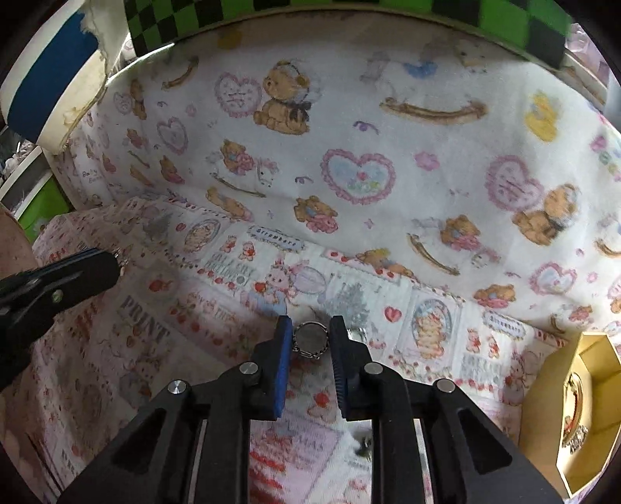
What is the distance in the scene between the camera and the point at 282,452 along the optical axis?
90 millimetres

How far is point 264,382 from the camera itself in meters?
0.074

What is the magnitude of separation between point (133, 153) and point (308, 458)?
10.96 inches

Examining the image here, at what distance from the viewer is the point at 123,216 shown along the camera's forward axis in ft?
0.664

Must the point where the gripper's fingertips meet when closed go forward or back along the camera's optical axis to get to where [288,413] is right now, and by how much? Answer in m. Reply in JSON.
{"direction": "back", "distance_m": 0.027}

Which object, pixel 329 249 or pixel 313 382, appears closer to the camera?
pixel 313 382

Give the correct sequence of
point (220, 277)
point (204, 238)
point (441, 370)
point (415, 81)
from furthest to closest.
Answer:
point (204, 238) > point (220, 277) > point (441, 370) > point (415, 81)

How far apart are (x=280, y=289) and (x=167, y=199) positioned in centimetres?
15.9

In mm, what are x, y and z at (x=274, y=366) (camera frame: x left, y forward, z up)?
(13, 81, -39)

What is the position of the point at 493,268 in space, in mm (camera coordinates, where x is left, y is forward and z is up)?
(-103, 105, -4)

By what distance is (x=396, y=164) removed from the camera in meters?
0.093

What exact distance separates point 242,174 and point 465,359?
0.178 metres

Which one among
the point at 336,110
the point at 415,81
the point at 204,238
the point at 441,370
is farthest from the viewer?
the point at 204,238

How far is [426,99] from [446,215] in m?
0.056

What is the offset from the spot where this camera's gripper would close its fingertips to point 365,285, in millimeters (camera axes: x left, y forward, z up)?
(-32, 14, 22)

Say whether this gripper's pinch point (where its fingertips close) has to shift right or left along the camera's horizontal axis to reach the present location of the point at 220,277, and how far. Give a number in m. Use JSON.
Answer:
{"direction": "left", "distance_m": 0.059}

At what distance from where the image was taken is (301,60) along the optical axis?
2.74 inches

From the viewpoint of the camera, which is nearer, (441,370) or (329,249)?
(441,370)

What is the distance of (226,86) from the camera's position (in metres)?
0.089

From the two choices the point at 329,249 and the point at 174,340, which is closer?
the point at 174,340

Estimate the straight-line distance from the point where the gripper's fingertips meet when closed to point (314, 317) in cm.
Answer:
0.6

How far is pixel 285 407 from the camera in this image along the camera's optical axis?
104mm

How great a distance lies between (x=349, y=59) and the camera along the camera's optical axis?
6.3 centimetres

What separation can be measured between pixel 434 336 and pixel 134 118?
27.1cm

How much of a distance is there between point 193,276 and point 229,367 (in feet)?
0.220

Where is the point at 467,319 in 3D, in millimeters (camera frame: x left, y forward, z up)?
(-101, 126, -37)

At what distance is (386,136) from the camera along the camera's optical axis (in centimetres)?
8.5
